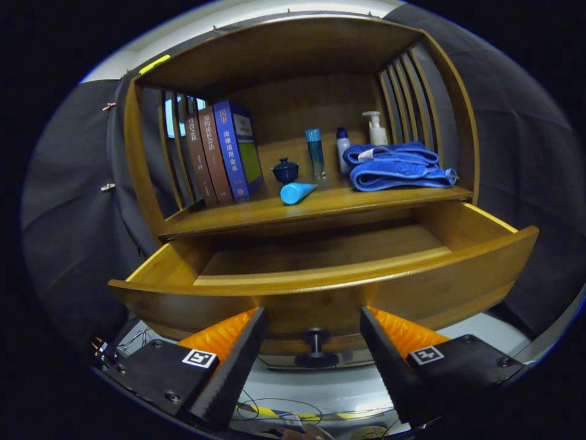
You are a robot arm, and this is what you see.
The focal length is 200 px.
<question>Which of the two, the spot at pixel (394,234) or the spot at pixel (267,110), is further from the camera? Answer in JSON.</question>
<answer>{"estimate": "spot at pixel (267,110)"}</answer>
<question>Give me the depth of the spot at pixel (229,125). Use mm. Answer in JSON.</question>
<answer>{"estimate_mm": 396}</answer>
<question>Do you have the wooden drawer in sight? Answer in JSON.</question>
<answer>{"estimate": true}</answer>
